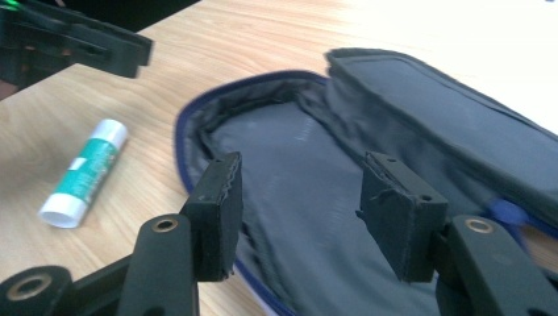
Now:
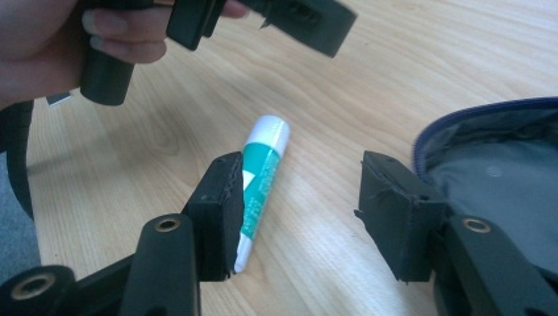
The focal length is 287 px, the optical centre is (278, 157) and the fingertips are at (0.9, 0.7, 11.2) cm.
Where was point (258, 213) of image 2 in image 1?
[90, 183]
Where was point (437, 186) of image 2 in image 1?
[214, 141]
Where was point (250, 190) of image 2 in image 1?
[81, 168]
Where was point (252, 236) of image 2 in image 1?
[84, 198]
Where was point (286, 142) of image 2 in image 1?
[124, 137]
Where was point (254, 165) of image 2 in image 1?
[87, 152]
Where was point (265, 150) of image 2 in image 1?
[99, 143]
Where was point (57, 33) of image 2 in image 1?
out of view
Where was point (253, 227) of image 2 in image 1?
[84, 192]
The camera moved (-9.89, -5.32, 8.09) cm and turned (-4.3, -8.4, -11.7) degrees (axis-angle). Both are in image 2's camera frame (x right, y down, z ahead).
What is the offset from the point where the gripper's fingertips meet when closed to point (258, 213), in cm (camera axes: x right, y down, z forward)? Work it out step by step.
Same point in image 1: (90, 183)
Lens distortion: small
With the camera's turn undone = (90, 183) rotated by (4.3, 8.4, 11.7) degrees = (146, 129)
Disparity in x = 146 - 258 = -112 px
Pixels from centre = 146 - 278 = -132 px
Depth = (focal length · move right - pixels from centre · move ahead) / disparity = (287 · (-9.89) - (-132) · 8.09) / (-112) = (-2838.43 - (-1067.88)) / (-112) = -1770.55 / (-112) = 15.8 cm
Right of the camera = (x - centre x) · depth / focal length = (258 - 278) · 15.8 / 287 = -1.1 cm
Down from the camera = (y - centre y) · depth / focal length = (213 - 157) · 15.8 / 287 = 3.1 cm
Offset = (right, down, depth) - fingertips = (-1.1, 3.1, 15.8) - (0.9, 0.7, 11.2) = (-2.0, 2.4, 4.6) cm
Between the fingers? no
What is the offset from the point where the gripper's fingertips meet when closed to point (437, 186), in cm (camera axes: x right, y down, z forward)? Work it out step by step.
Same point in image 1: (214, 141)
Lens distortion: small
With the camera's turn undone = (214, 141) rotated by (4.3, 8.4, 11.7) degrees = (263, 112)
Disparity in x = 263 - 437 = -174 px
Pixels from centre = 263 - 278 = -15 px
Depth = (focal length · move right - pixels from centre · move ahead) / disparity = (287 · (-9.89) - (-15) · 8.09) / (-174) = (-2838.43 - (-121.35)) / (-174) = -2717.08 / (-174) = 15.6 cm
Right of the camera = (x - centre x) · depth / focal length = (437 - 278) · 15.6 / 287 = 8.6 cm
Down from the camera = (y - centre y) · depth / focal length = (186 - 157) · 15.6 / 287 = 1.6 cm
Offset = (right, down, depth) - fingertips = (8.6, 1.6, 15.6) - (0.9, 0.7, 11.2) = (7.7, 0.9, 4.4) cm
Between the fingers? no
